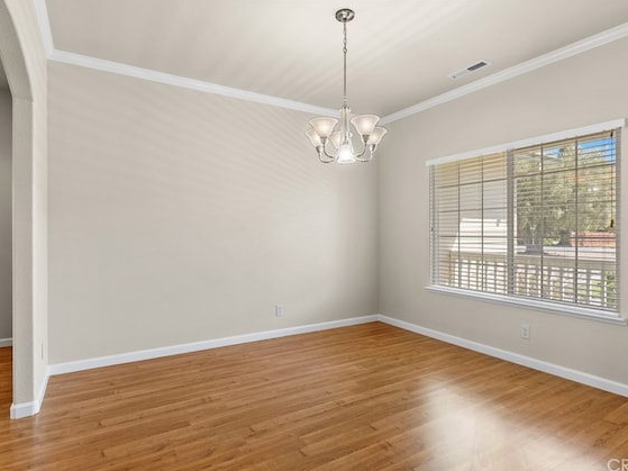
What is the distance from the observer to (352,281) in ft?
17.4

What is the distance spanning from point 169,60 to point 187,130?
28.1 inches

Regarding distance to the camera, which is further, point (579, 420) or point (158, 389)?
point (158, 389)

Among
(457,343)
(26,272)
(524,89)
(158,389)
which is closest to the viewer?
(26,272)

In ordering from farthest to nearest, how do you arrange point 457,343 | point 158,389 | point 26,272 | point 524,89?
point 457,343 → point 524,89 → point 158,389 → point 26,272

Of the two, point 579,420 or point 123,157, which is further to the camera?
point 123,157

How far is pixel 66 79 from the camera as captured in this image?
349 centimetres

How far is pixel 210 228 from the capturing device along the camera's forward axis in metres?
4.21

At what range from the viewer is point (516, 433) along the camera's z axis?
2.47 metres

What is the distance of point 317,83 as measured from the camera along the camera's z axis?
416 cm

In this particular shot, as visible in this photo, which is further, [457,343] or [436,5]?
[457,343]

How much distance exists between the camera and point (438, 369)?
361 centimetres

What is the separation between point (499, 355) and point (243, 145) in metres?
3.56

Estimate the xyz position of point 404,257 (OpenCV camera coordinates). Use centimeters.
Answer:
(121, 30, 508)

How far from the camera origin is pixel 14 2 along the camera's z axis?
6.78 ft

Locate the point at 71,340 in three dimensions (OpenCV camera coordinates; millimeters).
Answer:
(-2236, 963, 3524)

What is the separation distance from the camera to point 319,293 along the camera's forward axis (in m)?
5.02

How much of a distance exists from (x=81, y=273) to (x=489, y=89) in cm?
444

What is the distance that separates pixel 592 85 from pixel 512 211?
1.27 meters

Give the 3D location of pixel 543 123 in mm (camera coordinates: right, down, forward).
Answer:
(2131, -1044, 3564)

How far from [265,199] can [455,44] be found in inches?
98.8

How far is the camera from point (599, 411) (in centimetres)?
275

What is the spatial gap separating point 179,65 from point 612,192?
158 inches
